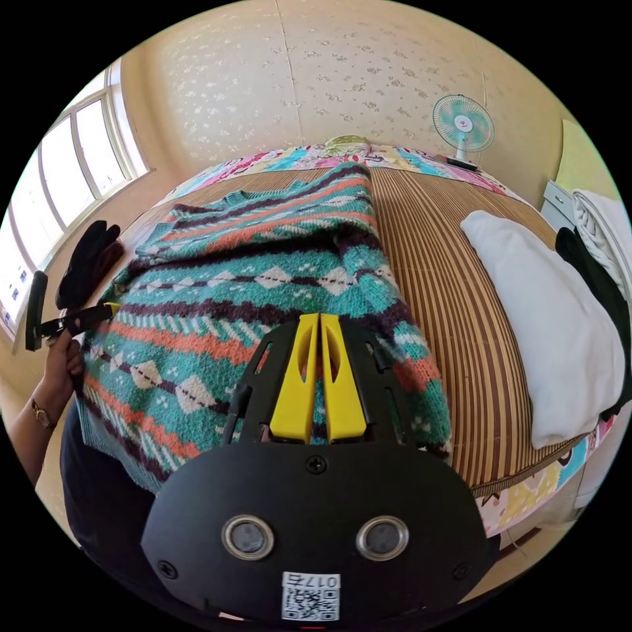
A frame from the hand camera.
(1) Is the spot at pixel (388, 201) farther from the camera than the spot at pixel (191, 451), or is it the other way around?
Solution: The spot at pixel (388, 201)
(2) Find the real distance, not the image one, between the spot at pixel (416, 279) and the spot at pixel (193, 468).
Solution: 26cm
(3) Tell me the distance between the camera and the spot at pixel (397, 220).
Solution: 29cm
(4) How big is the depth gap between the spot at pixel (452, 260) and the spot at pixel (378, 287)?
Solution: 7cm
